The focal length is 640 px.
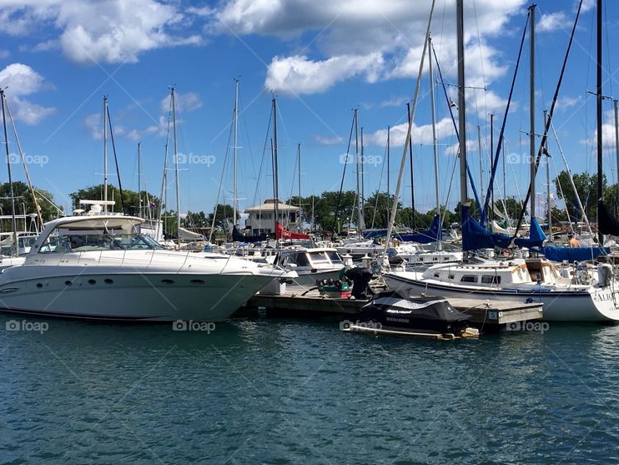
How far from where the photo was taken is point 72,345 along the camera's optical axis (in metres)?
22.7

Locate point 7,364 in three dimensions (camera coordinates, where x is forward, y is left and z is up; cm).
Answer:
(2023, 918, -401)

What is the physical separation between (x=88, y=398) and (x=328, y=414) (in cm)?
607

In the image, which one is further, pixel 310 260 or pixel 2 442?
pixel 310 260

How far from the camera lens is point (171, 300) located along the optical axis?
24.8 metres

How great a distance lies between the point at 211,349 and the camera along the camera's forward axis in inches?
845

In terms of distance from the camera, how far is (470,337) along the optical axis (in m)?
22.1

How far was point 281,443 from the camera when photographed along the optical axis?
12.7m

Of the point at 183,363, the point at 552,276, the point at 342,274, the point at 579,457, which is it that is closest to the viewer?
the point at 579,457

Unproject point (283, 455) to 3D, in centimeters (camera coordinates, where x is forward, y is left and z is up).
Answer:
(1210, 48, -414)

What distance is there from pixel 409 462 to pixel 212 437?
4041mm

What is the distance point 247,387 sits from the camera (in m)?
16.7

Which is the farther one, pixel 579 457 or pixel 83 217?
pixel 83 217

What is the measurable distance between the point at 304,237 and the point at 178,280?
86.6 ft

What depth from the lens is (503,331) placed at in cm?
2319

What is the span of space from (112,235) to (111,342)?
6069 millimetres

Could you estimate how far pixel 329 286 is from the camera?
3032 centimetres

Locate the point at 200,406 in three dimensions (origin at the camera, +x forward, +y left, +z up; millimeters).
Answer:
(15216, 2521, -4034)

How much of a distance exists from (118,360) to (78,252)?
8.08 m

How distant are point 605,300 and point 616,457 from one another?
540 inches

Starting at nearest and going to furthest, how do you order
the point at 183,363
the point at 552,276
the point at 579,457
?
the point at 579,457 → the point at 183,363 → the point at 552,276

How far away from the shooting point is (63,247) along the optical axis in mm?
27248

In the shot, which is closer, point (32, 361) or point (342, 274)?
point (32, 361)
